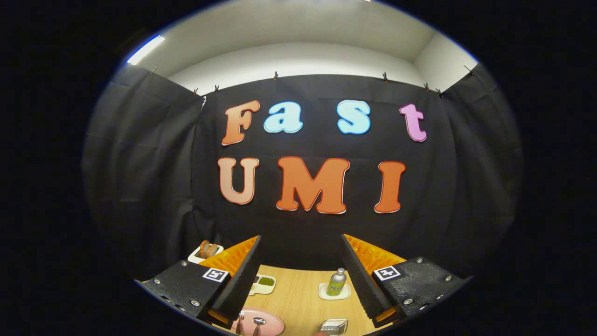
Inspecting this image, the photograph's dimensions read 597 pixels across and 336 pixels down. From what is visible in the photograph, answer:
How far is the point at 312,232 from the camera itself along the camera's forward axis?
74.2 centimetres

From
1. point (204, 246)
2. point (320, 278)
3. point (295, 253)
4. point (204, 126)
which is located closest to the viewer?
point (204, 246)

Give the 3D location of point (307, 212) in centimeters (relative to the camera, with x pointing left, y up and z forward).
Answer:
(-2.7, -21.9, 75.3)

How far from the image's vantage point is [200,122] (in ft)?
3.458

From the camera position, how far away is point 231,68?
1186mm

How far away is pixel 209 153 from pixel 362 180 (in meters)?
1.009

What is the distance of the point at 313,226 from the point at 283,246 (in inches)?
9.07

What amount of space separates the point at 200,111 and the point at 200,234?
1247 millimetres

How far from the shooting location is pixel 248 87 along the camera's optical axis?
96.4 centimetres

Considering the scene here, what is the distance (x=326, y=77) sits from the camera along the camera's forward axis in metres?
0.804

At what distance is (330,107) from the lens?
30.03 inches

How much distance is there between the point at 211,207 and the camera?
0.914 metres

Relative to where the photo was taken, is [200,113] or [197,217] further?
[200,113]

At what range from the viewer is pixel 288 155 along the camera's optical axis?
0.792m

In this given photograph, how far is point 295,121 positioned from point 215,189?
0.723 m

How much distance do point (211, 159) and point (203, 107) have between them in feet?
2.264

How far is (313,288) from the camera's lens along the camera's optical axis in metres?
0.497

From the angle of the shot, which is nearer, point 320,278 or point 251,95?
point 320,278

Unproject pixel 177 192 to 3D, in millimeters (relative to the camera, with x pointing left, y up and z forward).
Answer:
(897, -146, 817)

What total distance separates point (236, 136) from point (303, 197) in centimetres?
60.9

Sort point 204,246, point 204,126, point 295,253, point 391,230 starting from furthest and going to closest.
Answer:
point 204,126 > point 295,253 > point 391,230 > point 204,246

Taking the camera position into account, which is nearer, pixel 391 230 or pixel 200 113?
pixel 391 230

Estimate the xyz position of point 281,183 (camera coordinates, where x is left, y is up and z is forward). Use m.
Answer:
(0.106, -0.056, 0.792)
